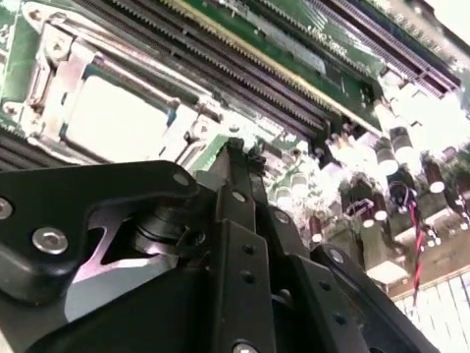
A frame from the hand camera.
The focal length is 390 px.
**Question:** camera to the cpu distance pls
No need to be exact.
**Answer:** around 18 cm

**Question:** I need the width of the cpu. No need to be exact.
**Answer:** around 4 cm

